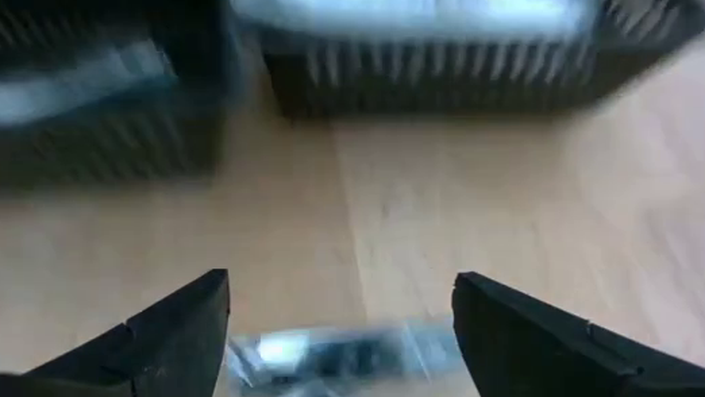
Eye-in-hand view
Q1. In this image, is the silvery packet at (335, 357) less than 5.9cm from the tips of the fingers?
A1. yes

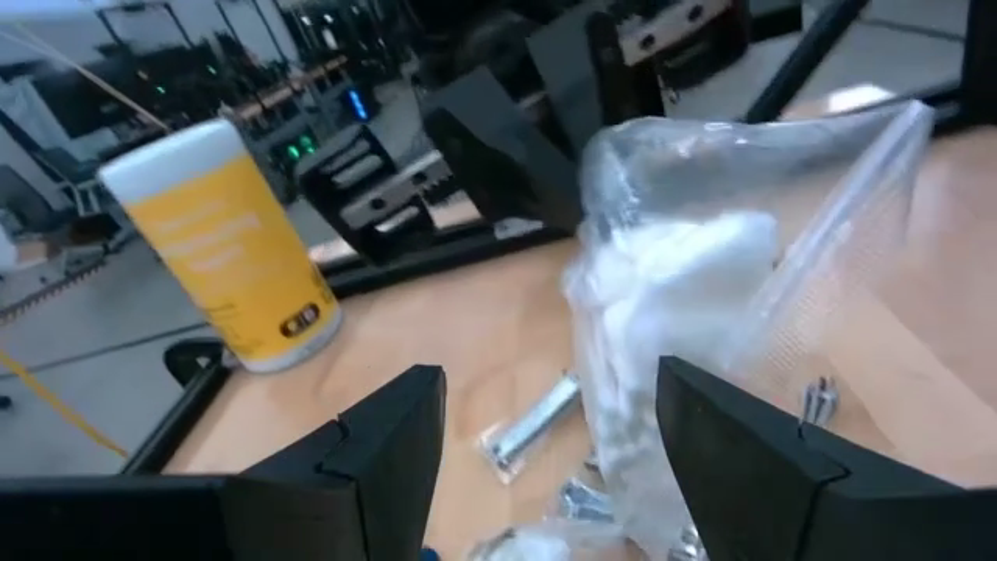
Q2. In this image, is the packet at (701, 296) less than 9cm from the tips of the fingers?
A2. yes

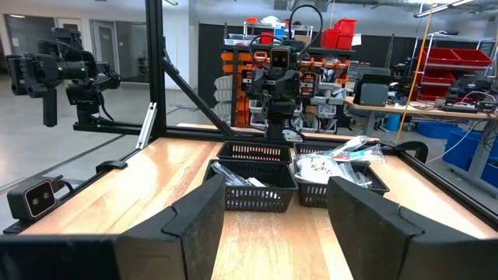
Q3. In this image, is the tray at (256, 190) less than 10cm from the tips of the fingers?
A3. no

